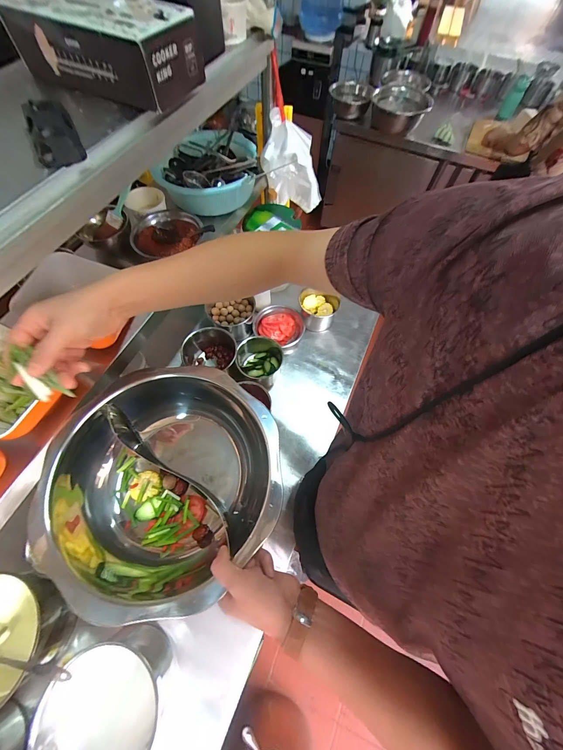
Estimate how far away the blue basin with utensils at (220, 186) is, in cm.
71.7
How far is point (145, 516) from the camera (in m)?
0.409
